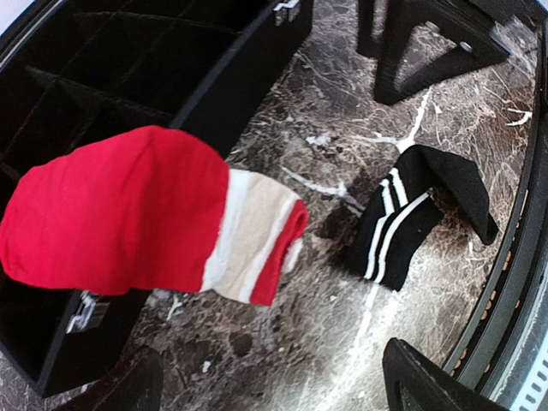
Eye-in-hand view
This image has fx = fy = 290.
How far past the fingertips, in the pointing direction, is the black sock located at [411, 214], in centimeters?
10.8 cm
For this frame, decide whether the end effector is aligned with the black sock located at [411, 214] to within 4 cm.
No
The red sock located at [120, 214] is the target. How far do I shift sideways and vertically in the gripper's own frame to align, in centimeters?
Left by 6.3 cm; up by 3.9 cm
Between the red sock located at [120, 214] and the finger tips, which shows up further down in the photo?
The finger tips
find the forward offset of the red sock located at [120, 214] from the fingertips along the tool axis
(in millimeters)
38 mm
